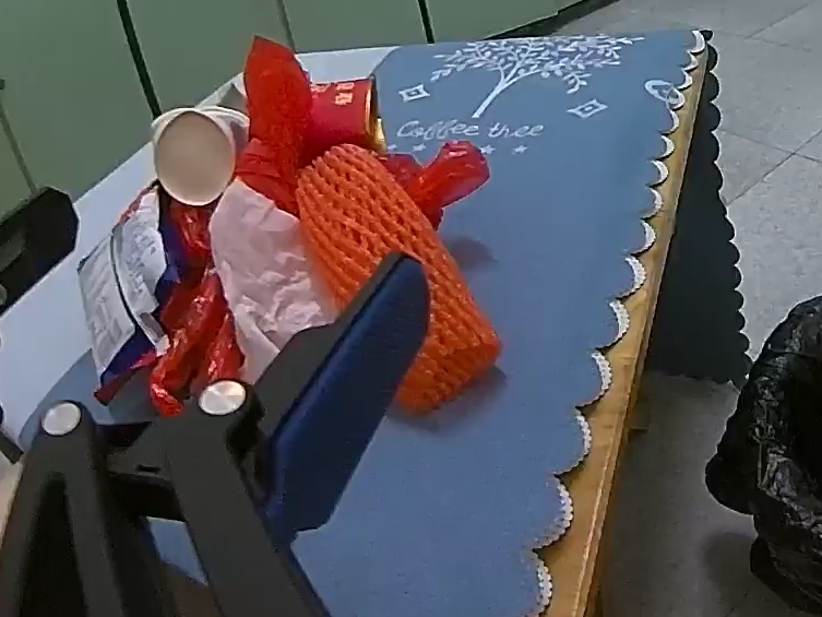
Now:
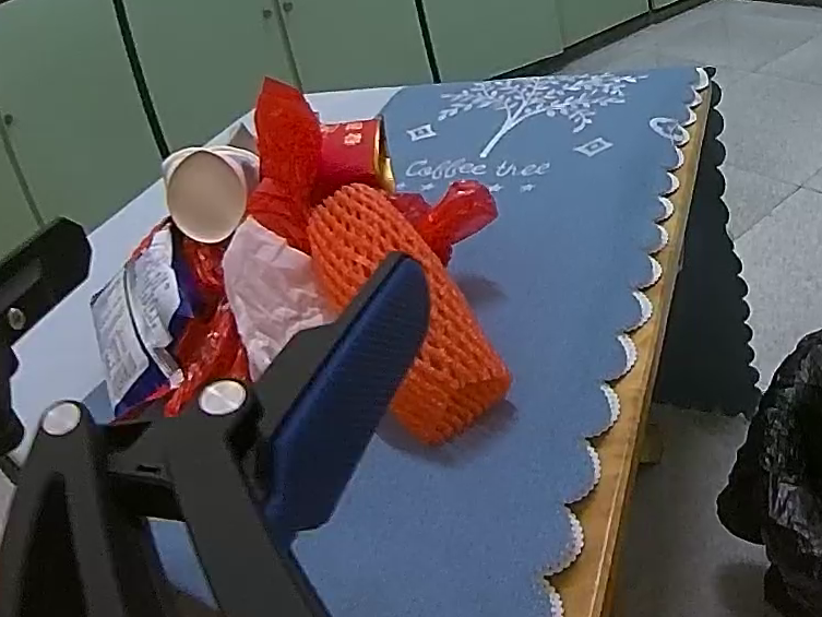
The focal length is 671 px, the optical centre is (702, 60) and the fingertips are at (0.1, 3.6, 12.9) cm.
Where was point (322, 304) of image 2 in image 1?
[310, 268]
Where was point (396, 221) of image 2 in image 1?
[387, 183]
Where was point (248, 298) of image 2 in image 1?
[235, 263]
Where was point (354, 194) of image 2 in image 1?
[344, 155]
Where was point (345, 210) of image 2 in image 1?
[335, 171]
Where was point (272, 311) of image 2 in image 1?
[259, 276]
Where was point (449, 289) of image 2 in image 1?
[439, 255]
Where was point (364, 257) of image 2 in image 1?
[352, 219]
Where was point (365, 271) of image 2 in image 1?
[355, 238]
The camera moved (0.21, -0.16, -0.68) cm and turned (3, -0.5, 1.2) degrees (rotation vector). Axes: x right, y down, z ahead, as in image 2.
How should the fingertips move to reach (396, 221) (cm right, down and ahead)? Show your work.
Match in image 1: (387, 183)
Lens distortion: too large to triangulate
Depth ≈ 29.5 cm
Right of the camera ≈ -14.8 cm
Down from the camera ≈ 7.8 cm
Offset = (right, down, depth) - fingertips = (-14.8, 7.8, 29.5) - (0.1, 3.6, 12.9) = (-14.9, 4.2, 16.6) cm
Between the fingers? no
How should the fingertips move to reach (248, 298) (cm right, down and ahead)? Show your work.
Match in image 1: (235, 263)
Lens distortion: too large to triangulate
Depth ≈ 24.7 cm
Right of the camera ≈ -21.3 cm
Down from the camera ≈ 11.2 cm
Offset = (right, down, depth) - fingertips = (-21.3, 11.2, 24.7) - (0.1, 3.6, 12.9) = (-21.4, 7.6, 11.8) cm
Between the fingers? no
